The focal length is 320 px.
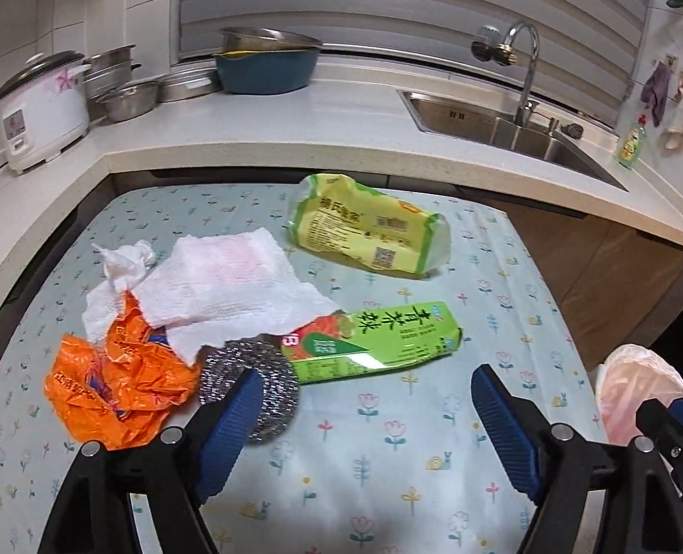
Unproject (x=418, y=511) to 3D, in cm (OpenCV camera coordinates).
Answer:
(5.0, 16.2, 17.0)

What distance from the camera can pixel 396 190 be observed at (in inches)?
18.76

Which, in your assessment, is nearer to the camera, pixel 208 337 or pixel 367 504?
pixel 367 504

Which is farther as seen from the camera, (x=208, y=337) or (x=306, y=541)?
(x=208, y=337)

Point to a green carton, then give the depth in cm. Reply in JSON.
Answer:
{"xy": [380, 343], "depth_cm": 25.3}

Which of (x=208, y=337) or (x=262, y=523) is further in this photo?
(x=208, y=337)

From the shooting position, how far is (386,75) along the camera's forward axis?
32.07 inches

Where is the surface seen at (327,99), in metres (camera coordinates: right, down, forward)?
(-0.038, -0.405, 0.642)

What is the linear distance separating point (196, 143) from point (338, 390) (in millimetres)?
416

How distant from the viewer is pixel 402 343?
25.5 centimetres

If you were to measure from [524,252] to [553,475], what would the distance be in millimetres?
401

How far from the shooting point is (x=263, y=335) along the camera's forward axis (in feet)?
0.781

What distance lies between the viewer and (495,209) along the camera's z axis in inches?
18.44

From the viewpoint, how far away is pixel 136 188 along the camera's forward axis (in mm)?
474

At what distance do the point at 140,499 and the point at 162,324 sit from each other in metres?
0.147

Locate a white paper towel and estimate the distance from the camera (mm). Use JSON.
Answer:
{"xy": [225, 283], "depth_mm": 269}

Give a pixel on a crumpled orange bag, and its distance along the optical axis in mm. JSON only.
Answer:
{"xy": [117, 386], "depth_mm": 188}

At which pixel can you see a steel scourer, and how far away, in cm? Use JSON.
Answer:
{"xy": [280, 390], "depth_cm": 19.6}

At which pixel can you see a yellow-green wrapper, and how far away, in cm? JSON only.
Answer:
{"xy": [364, 232], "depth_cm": 33.3}

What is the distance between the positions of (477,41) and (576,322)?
0.818m

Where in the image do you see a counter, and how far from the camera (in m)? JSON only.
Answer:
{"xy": [344, 119], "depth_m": 0.525}

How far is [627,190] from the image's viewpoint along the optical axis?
532 millimetres

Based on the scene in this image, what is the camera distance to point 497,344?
0.903ft
